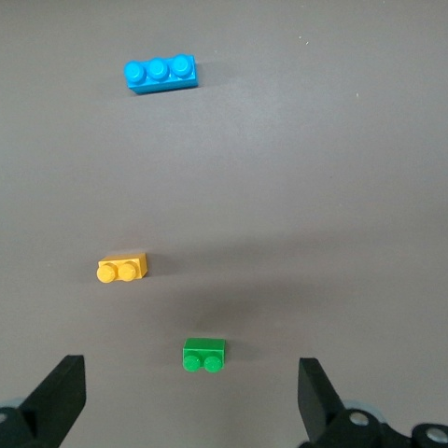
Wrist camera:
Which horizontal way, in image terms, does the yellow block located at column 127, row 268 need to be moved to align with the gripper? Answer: right
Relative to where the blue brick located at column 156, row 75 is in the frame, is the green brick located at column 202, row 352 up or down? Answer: down
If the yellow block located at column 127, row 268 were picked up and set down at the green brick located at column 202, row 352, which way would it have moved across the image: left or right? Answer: right
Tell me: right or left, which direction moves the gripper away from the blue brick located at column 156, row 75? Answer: right
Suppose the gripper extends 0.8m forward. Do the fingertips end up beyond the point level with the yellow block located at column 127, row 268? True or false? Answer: true
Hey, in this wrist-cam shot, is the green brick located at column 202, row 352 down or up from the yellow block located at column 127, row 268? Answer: down
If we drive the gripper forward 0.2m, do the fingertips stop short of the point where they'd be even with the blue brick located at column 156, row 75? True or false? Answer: true
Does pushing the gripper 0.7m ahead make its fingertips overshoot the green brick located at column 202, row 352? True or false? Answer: true
